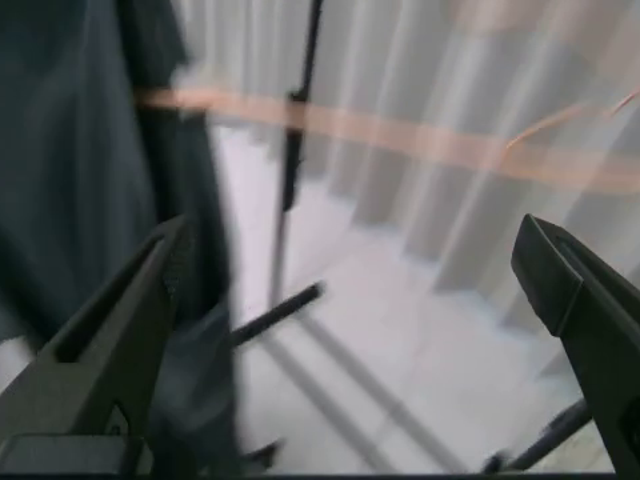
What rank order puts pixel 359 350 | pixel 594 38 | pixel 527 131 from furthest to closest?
pixel 359 350
pixel 527 131
pixel 594 38

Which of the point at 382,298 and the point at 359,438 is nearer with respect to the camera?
the point at 359,438

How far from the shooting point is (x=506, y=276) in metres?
1.338

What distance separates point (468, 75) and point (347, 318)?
0.792 metres

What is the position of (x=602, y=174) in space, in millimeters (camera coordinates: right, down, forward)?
(657, -154, 995)

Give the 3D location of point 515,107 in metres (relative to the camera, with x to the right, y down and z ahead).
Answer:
(0.498, -0.338, 1.094)

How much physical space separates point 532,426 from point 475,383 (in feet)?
0.599

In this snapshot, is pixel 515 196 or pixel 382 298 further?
pixel 382 298

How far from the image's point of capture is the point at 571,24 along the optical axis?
93.2 centimetres

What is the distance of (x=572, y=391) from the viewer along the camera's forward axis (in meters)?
1.273

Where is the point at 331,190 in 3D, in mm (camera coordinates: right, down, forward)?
(46, -205, 1777)

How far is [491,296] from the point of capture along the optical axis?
4.624 feet

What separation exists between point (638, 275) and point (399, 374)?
65.3 cm

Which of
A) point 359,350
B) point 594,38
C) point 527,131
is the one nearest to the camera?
point 594,38

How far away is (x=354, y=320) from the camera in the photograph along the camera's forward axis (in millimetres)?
1373

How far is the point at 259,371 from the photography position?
1.205 metres

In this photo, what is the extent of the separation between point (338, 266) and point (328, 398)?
49.4 cm

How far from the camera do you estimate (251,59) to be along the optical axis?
5.810ft

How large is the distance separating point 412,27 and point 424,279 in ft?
2.680

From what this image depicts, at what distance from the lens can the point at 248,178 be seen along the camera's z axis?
1814 millimetres

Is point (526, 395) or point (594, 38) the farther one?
point (526, 395)

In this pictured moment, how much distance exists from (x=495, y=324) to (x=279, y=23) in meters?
1.294

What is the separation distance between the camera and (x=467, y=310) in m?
1.468
